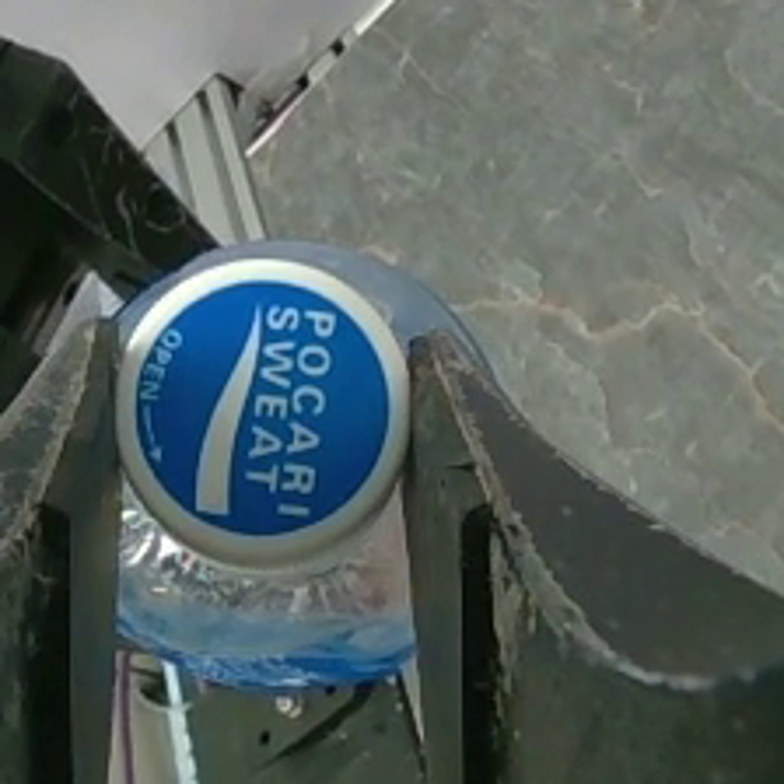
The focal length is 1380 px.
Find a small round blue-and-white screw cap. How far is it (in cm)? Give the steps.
Position in the image: (264, 397)
Opposite edges: (262, 246), (262, 568)
Span in pixels = 568 − 246 = 322 px
Actual span ≈ 3.1 cm
Depth = focal length × actual span / span in pixels = 1380 × 3.1 / 322 = 13.3 cm
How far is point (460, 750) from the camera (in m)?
0.11
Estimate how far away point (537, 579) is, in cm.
8.2
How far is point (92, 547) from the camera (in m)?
0.12
